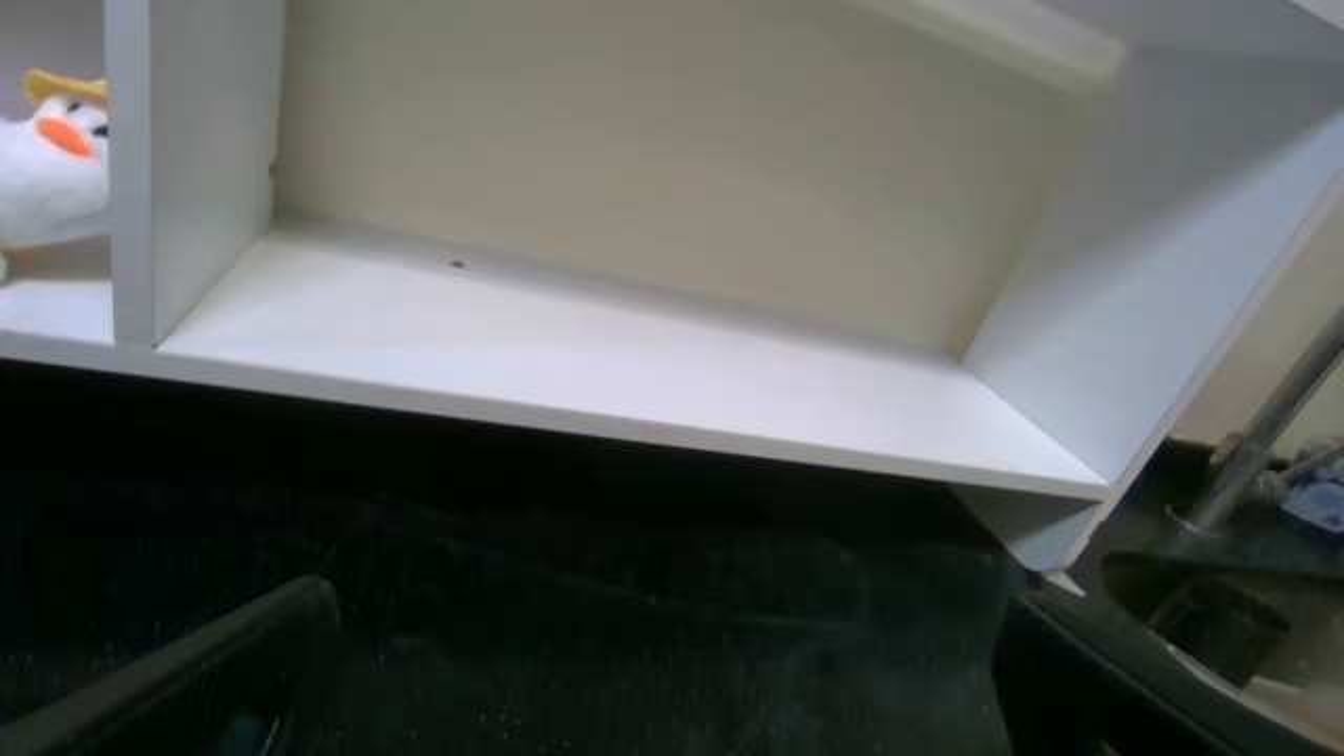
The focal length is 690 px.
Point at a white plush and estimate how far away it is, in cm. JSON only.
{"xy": [53, 181], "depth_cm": 25.7}
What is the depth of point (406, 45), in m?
0.412
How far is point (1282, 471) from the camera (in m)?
0.727
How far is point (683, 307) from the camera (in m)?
0.495
